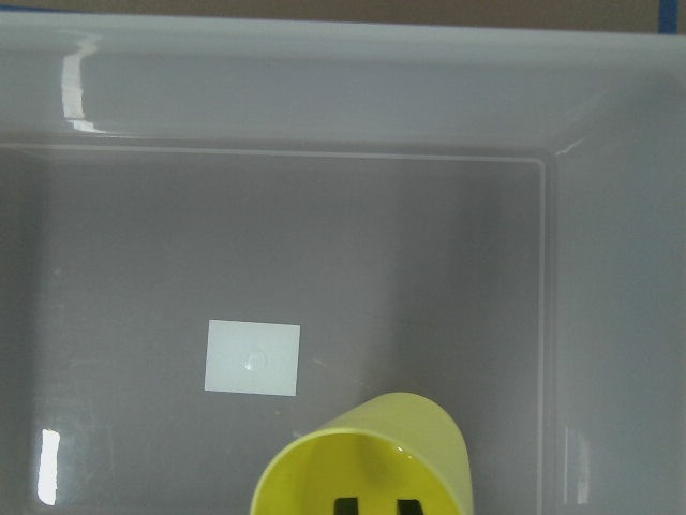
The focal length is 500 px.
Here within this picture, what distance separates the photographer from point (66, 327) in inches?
9.60

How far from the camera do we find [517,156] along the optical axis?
0.25 metres

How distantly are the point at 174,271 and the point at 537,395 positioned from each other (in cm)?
19.2

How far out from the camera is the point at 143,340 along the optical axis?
0.24 metres

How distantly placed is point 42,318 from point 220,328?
0.09 meters

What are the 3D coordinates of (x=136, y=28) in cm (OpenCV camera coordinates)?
(-6.1, -6.8, 14.7)

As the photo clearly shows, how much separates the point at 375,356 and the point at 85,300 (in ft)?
0.48

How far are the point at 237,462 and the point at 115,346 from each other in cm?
8.3

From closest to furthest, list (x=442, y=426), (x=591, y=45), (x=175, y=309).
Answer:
(x=591, y=45) → (x=442, y=426) → (x=175, y=309)

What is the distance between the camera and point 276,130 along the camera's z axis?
0.24 meters

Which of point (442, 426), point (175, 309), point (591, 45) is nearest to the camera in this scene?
point (591, 45)

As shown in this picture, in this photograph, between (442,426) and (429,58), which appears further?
(442,426)

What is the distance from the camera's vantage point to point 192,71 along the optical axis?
17.6cm

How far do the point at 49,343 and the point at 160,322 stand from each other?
0.179 feet

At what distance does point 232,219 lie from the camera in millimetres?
248

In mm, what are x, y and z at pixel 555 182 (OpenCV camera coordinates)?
(107, -39, 252)

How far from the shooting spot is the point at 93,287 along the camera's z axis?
0.24m

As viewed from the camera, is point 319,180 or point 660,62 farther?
point 319,180

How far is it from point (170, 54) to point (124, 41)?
0.046 ft

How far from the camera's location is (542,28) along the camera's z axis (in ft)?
0.84

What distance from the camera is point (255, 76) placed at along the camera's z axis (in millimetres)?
179

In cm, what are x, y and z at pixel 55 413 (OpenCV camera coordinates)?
(-14.1, 7.5, 24.3)
